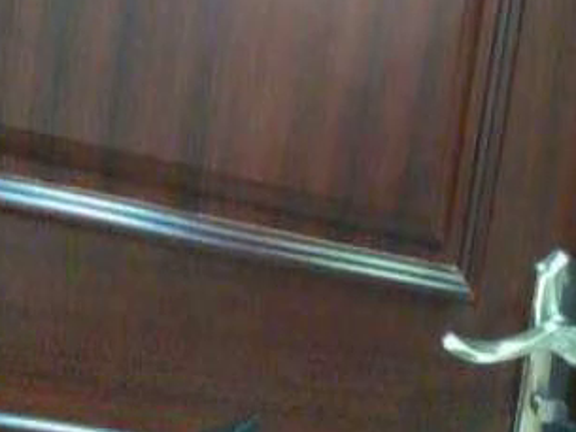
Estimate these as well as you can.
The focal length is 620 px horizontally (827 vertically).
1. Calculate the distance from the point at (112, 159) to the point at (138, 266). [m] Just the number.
0.064
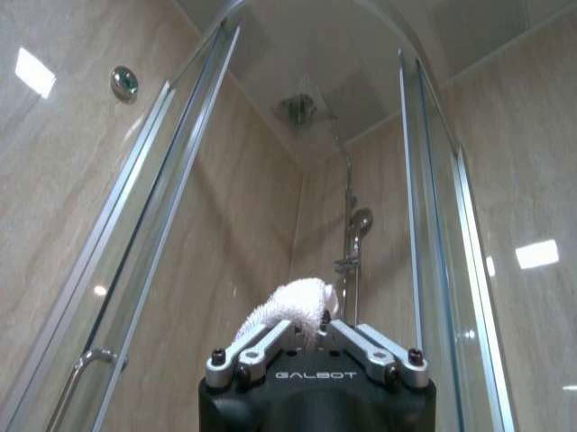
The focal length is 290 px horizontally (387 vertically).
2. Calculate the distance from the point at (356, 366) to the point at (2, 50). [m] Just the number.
1.065
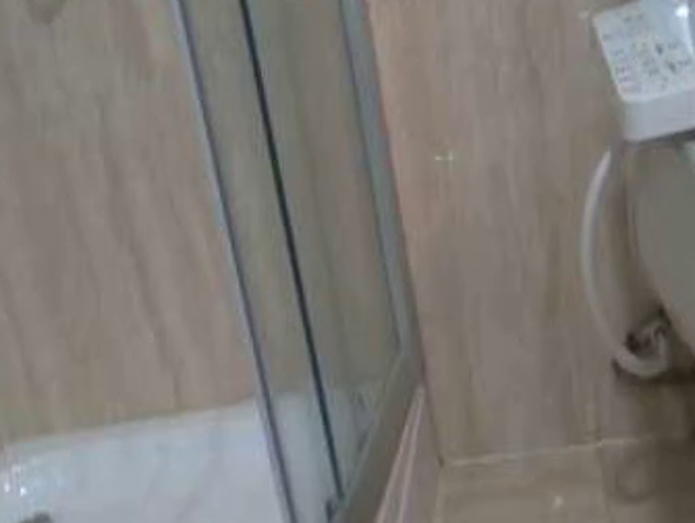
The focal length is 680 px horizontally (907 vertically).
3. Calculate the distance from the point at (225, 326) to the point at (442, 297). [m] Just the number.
0.346
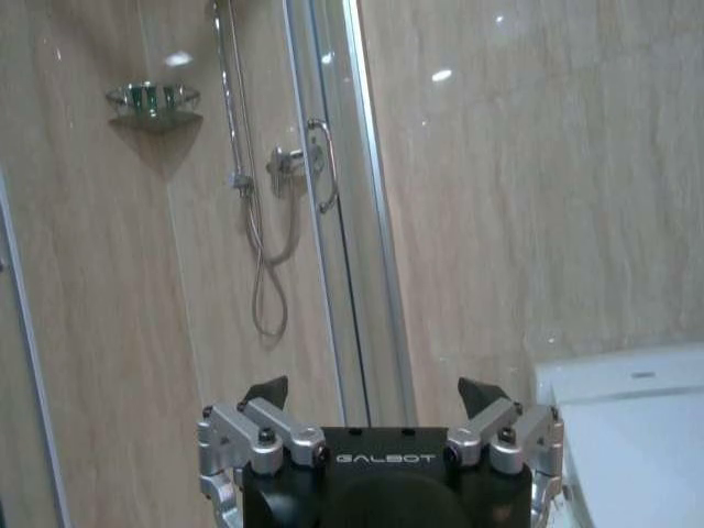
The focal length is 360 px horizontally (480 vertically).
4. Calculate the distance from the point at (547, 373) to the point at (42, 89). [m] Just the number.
1.449
